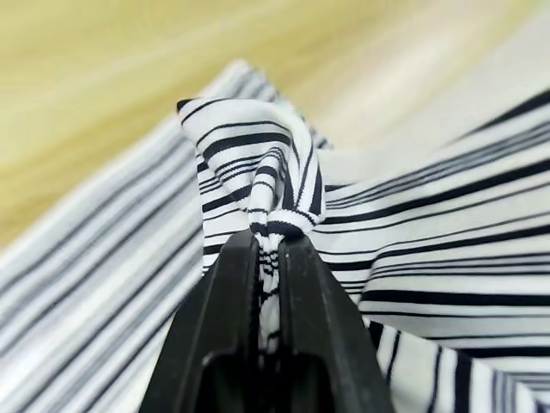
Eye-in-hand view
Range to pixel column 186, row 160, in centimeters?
13.3 cm
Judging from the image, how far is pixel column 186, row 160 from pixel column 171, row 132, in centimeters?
2.0 cm
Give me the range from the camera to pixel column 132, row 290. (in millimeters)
114 mm
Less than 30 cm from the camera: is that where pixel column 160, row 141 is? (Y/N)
Y
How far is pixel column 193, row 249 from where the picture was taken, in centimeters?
12.2 cm
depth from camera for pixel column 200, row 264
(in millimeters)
120 mm
